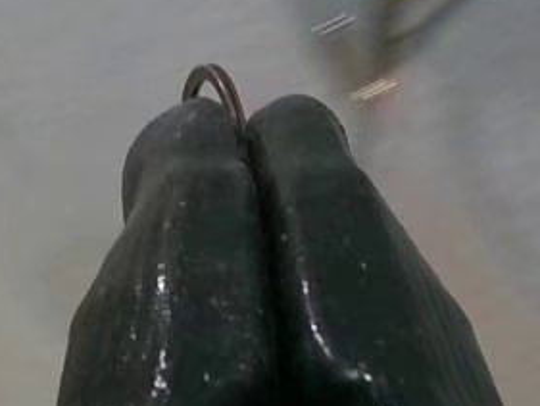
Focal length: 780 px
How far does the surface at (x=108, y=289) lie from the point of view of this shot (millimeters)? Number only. 65
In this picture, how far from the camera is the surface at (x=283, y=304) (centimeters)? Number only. 6.6
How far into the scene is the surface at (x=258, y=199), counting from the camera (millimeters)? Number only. 78
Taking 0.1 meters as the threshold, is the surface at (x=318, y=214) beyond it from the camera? nope
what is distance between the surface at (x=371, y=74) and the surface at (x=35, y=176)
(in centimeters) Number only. 15.7
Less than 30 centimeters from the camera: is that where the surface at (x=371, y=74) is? yep
